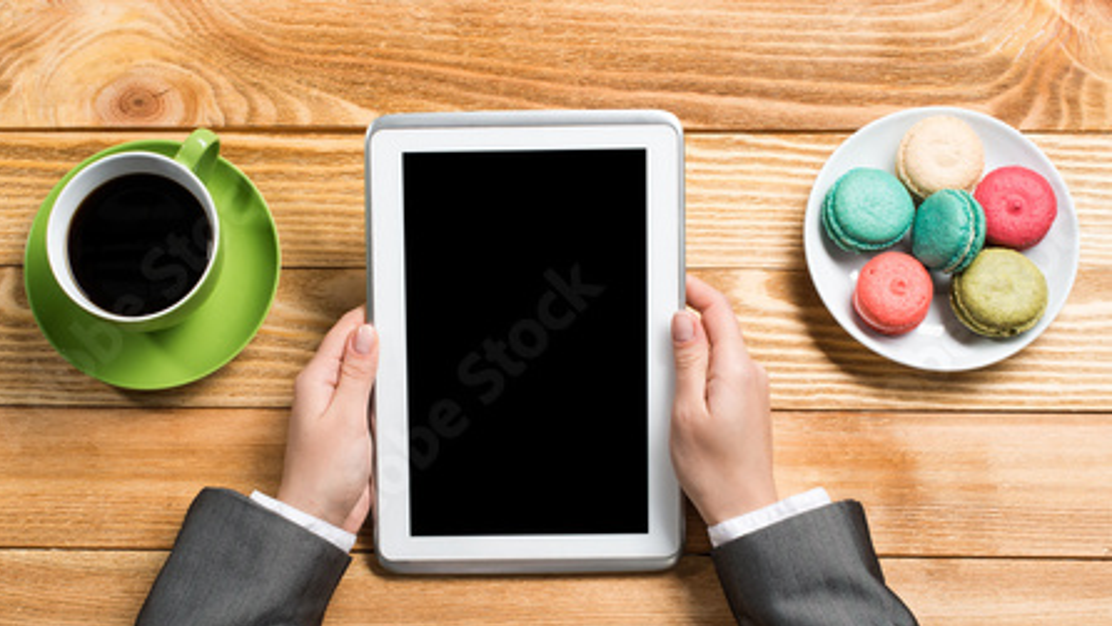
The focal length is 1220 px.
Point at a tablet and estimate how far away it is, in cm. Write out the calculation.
Position in the image: (527, 337)
Edges: (522, 567), (527, 113)
Apparent span = √((527 - 522)² + (567 - 113)²) = 454 px
Real span ≈ 24.2 cm
Depth = focal length × real span / apparent span = 1220 × 24.2 / 454 = 65.0 cm
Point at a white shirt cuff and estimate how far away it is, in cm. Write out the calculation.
Position in the image: (766, 517)
Edges: (711, 537), (829, 495)
Apparent span = √((829 - 711)² + (537 - 495)²) = 125 px
Real span ≈ 6.5 cm
Depth = focal length × real span / apparent span = 1220 × 6.5 / 125 = 63.4 cm
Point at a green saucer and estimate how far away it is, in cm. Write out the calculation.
Position in the image: (183, 337)
Edges: (53, 345), (280, 245)
Apparent span = √((280 - 53)² + (345 - 245)²) = 248 px
Real span ≈ 13.6 cm
Depth = focal length × real span / apparent span = 1220 × 13.6 / 248 = 66.9 cm
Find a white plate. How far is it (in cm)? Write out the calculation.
Position in the image: (941, 317)
Edges: (806, 213), (1073, 280)
Apparent span = √((1073 - 806)² + (280 - 213)²) = 275 px
Real span ≈ 15.1 cm
Depth = focal length × real span / apparent span = 1220 × 15.1 / 275 = 67.0 cm
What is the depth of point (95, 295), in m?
0.62
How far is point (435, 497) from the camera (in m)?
0.66
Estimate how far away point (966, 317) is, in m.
0.66
